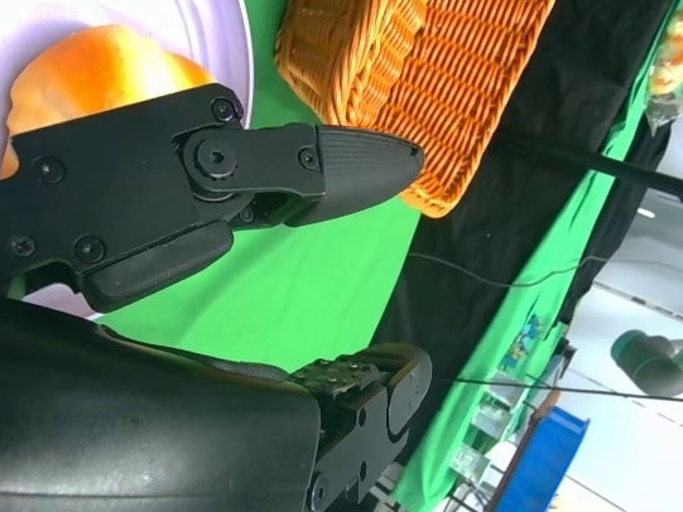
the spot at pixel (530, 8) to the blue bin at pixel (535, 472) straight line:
77.5 centimetres
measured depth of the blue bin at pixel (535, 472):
85.7 centimetres
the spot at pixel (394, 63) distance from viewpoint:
37.9 centimetres
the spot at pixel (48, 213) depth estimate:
6.5 centimetres
